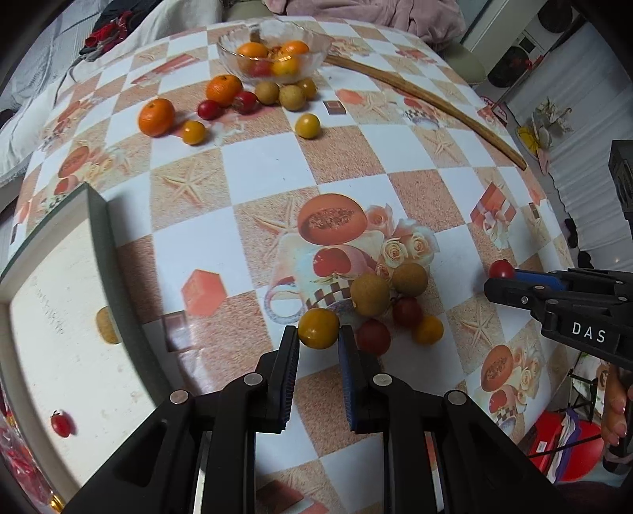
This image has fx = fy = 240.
Tell me how far into the scene the yellow tomato at (319, 328) sits, measured from the camera. Measure in centimetres. Leave out the unit. -> 11.2
When you look at this photo, can you tell me which of the two, the spot at (202, 311) or the table at (277, 166), is positioned farther away from the camera that took it? -> table at (277, 166)
Tell me how far into the scene the spot at (126, 305) sits, measured from the camera. Measure in centimetres. Leave out the unit. -> 12.3
From where this photo was taken, how far away is the spot at (278, 127), in centimetres? Leave out the unit. -> 19.4
Depth to the spot at (219, 293), please. Measure in centimetres. Leave out the unit. -> 15.1
Which of the spot at (478, 353) and the spot at (141, 252) is at the front, depth-wise? -> spot at (141, 252)
